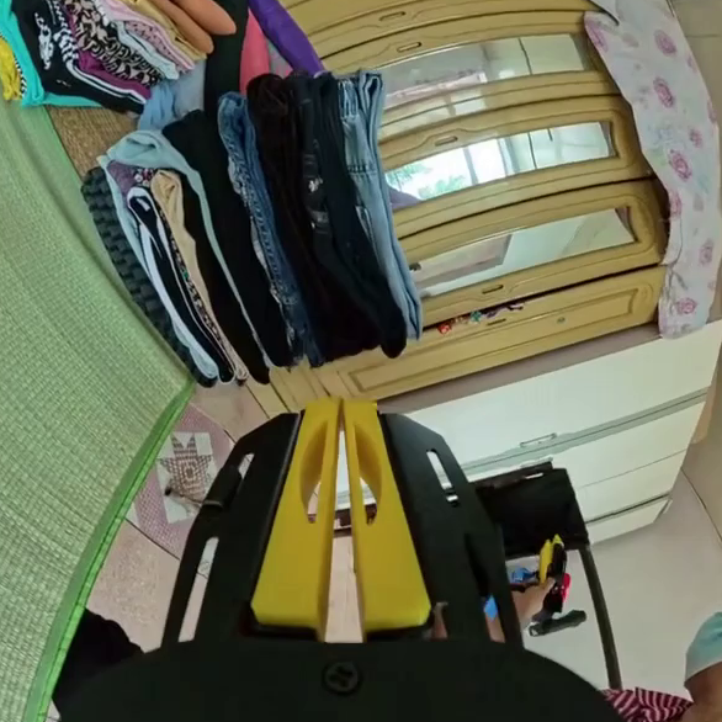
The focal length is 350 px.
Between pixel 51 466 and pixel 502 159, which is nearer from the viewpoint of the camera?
pixel 51 466

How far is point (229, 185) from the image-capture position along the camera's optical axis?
0.362 meters

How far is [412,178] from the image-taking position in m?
1.150

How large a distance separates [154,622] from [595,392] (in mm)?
1960

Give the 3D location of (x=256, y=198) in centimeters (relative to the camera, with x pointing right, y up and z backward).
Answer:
(-11.7, 19.1, -37.4)

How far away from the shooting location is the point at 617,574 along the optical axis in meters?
2.197

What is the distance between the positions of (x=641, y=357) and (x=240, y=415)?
1.868 meters

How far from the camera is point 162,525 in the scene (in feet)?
2.754

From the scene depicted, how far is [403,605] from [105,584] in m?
0.955

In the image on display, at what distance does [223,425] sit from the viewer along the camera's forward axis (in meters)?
1.303

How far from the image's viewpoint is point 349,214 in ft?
1.274

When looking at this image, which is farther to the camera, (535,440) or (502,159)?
(535,440)

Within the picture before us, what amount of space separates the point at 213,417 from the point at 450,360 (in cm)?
99.3

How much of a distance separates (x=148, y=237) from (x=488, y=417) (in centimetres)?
151.9

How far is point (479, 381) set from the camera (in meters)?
1.516

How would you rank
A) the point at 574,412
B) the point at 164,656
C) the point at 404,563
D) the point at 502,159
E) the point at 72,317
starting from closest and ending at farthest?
the point at 164,656
the point at 404,563
the point at 72,317
the point at 502,159
the point at 574,412

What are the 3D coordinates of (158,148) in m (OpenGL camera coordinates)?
(-0.212, 0.240, -0.304)

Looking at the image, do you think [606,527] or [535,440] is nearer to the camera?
[535,440]

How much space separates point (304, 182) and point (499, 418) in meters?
1.481

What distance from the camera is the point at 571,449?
167.7 centimetres

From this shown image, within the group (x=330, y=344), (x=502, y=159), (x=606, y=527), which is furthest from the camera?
(x=606, y=527)

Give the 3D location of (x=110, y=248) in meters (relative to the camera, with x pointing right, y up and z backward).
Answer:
(-0.346, 0.172, -0.402)

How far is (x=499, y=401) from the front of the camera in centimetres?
149.2
